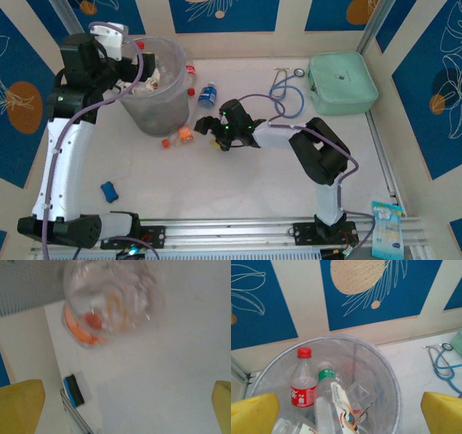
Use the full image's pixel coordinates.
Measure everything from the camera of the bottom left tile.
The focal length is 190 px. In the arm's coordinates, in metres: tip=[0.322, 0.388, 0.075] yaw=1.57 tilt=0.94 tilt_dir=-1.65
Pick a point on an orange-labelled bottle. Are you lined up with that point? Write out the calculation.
Orange-labelled bottle: pixel (108, 307)
Going straight down, the gripper lands at: (200, 352)
Gap right in the picture: about -0.036 m
Gap up in the picture: about 0.031 m
Picture right, in the arm's axes = (cos(yaw), sin(yaw)) = (cos(1.57), sin(1.57)) = (0.001, 1.000)
Picture up, in the arm's axes = (-sin(yaw), cos(yaw)) = (-1.000, 0.001)
Move = gap right * picture right + gap up * picture up = -0.036 * (0.001, 1.000) + 0.031 * (-1.000, 0.001) = (-0.031, -0.036) m
Target = tip + move = (0.322, 0.388) + (-0.031, -0.036) = (0.291, 0.352) m
Length of the move = sqrt((-0.031)^2 + (-0.036)^2) = 0.048 m
Lined up (within 0.02 m)? 0.048 >= 0.02, so no
